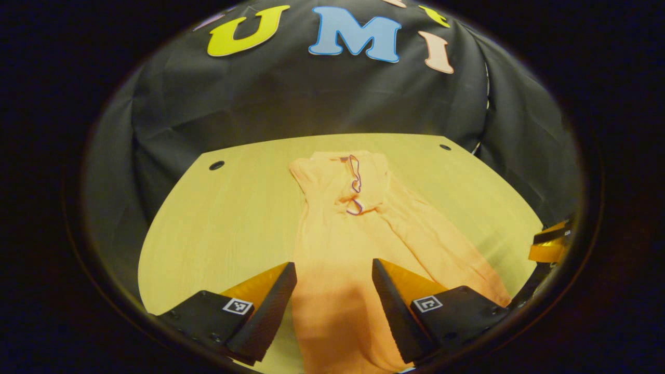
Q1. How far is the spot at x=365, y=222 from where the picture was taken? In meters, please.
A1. 0.273 meters

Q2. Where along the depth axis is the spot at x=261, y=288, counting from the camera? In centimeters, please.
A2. 8.9 centimeters

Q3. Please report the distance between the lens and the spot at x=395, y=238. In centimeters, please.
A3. 24.6 centimeters

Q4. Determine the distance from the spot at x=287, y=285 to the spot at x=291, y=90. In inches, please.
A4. 23.6 inches

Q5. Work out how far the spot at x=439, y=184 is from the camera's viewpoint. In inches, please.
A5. 14.4 inches

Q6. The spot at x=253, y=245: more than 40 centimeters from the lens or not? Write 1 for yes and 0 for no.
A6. 0

